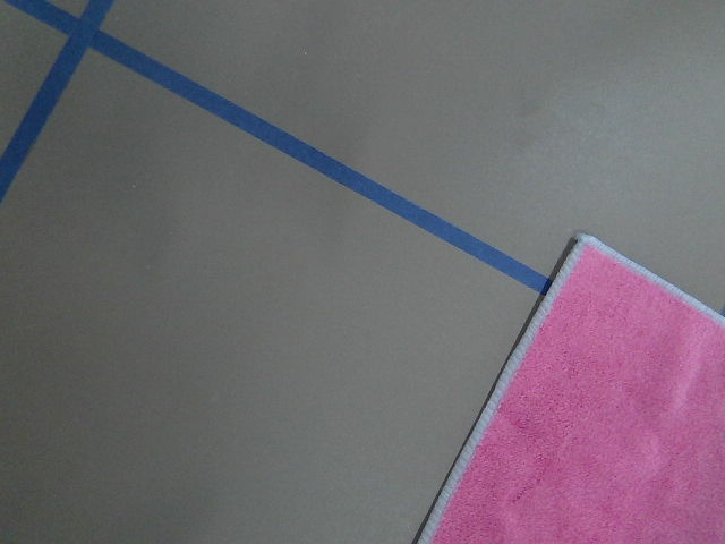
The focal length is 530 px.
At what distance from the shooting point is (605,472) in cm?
31.8

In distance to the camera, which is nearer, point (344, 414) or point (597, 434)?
point (344, 414)

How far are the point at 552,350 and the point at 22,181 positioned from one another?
29.8 centimetres

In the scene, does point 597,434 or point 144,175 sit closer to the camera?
point 144,175

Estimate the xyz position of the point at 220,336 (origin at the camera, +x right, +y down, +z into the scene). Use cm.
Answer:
(-7.5, 3.3, 27.7)

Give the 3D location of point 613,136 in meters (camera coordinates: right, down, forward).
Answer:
(0.149, -0.082, 0.313)

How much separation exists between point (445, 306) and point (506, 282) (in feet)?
0.129

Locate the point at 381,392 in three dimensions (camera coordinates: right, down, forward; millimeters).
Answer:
(10, 66, 293)

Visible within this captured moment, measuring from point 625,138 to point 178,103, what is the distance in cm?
25.6

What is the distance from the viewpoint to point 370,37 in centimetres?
28.6

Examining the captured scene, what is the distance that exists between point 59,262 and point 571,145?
286 millimetres

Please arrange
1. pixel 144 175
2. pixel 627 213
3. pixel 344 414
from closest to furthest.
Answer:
pixel 144 175
pixel 344 414
pixel 627 213

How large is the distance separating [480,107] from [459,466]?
0.206 m

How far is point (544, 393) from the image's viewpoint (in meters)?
0.309

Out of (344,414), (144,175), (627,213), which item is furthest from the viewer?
(627,213)

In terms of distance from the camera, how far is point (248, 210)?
0.278 metres

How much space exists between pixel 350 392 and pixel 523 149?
17.0 centimetres

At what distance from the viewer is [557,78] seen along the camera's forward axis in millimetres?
305

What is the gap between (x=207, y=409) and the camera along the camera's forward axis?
0.910 ft

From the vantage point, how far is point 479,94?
0.976 ft

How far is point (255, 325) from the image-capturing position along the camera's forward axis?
0.919 ft

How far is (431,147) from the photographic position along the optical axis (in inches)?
11.56
